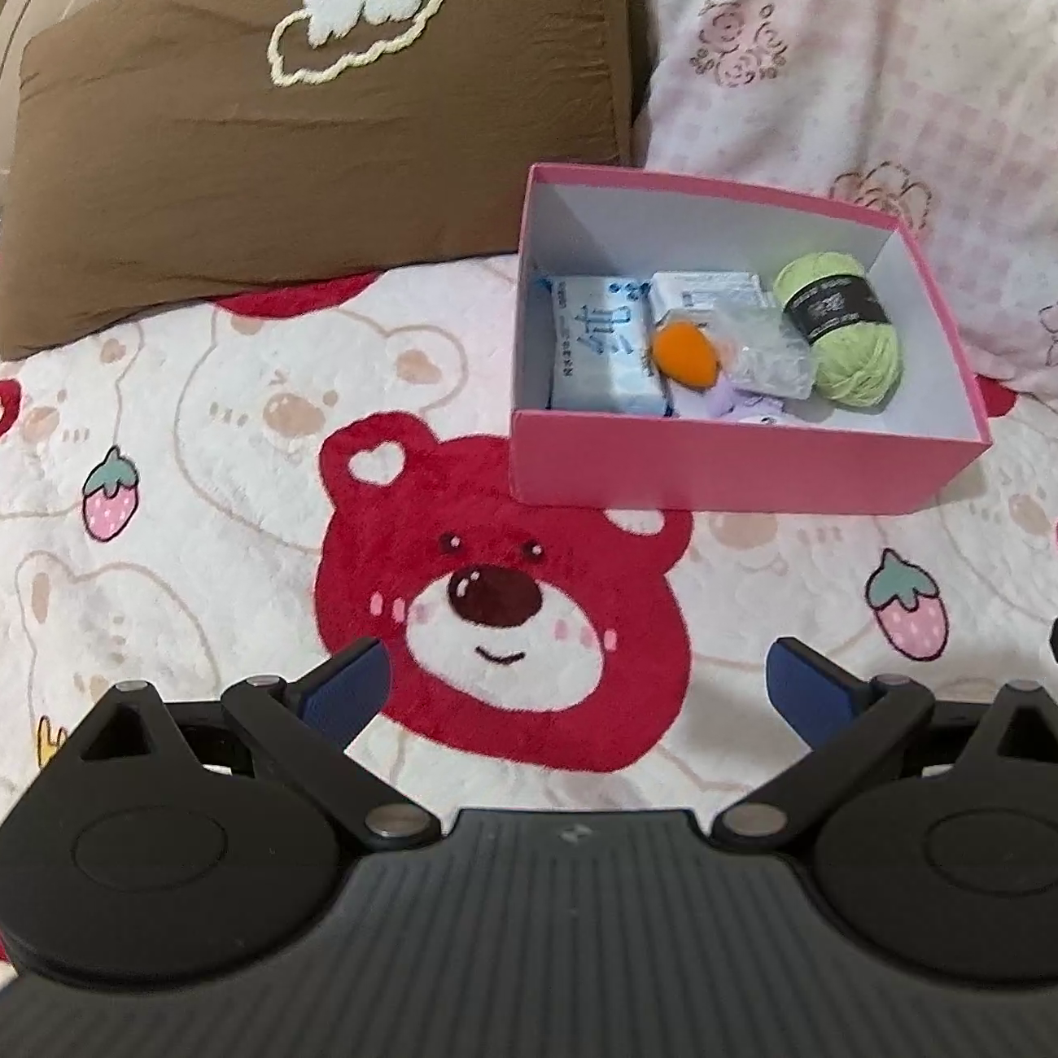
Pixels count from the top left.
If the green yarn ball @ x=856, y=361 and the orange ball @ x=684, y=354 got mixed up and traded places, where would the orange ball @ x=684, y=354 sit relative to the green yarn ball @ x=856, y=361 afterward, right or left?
Right

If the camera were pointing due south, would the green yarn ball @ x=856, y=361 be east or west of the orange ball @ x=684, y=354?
West

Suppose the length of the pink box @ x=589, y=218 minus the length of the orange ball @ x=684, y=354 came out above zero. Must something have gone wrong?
No

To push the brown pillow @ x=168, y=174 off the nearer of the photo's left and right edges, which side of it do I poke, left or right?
Right

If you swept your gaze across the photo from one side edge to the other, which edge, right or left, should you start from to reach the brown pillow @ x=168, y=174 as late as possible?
Right

